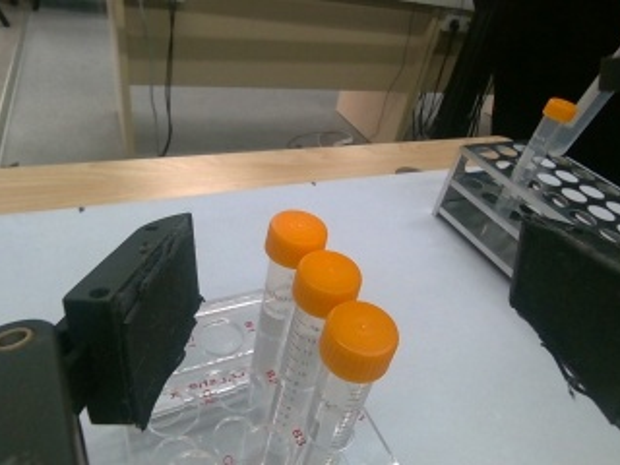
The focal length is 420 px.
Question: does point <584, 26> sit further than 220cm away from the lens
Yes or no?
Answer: no

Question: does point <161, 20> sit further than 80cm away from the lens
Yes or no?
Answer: yes

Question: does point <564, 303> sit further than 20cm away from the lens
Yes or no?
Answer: no

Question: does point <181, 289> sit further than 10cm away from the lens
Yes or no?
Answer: no

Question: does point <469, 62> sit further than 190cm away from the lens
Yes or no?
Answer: no

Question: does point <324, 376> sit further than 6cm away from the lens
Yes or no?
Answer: yes

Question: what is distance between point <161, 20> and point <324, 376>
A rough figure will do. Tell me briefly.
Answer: I get 142cm.

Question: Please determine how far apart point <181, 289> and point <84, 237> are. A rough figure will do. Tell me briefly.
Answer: 25cm or so.

